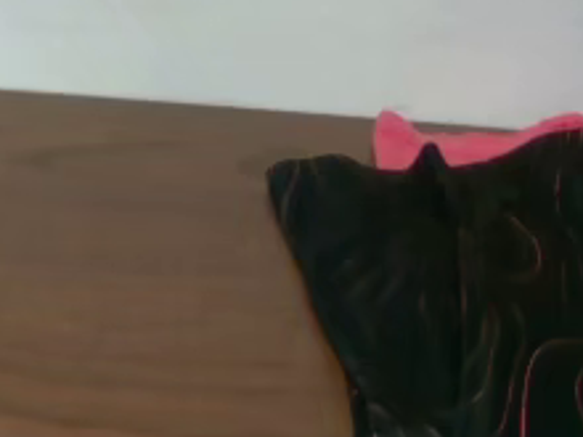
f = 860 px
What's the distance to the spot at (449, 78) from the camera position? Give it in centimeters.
57.2 cm.
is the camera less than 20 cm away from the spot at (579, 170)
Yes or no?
No.
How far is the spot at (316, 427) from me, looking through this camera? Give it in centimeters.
34.6 cm.
